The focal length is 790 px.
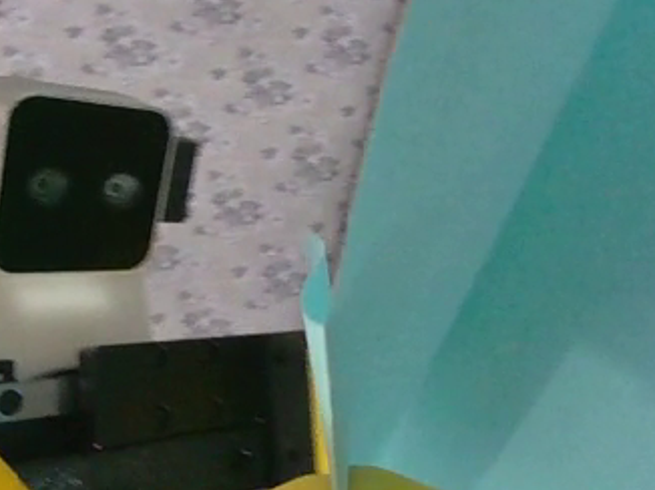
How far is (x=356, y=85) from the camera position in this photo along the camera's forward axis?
75.3cm

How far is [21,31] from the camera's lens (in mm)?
659

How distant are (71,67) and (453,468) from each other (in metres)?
0.587

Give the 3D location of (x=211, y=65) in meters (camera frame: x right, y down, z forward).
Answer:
(-0.105, -0.164, 0.710)

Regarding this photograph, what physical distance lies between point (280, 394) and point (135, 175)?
0.070m

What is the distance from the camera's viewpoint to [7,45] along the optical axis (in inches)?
25.90

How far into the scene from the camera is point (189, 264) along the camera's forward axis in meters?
0.736

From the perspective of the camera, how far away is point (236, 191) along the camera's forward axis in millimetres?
737

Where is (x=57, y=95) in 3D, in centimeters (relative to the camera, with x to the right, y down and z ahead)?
(-6.1, -3.4, 17.7)

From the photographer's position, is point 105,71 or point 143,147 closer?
point 143,147

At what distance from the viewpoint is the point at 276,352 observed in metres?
0.215

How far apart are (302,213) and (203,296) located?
4.79 inches

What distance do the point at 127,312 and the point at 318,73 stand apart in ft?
1.863

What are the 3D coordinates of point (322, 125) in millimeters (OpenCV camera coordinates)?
(-5, -115, 750)

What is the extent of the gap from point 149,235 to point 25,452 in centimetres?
5.9

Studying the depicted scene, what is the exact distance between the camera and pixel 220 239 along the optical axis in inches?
29.13

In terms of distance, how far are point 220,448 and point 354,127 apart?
1.896ft

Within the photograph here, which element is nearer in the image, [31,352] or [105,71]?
[31,352]

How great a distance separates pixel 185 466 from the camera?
0.202 metres

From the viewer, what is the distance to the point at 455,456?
0.616 feet
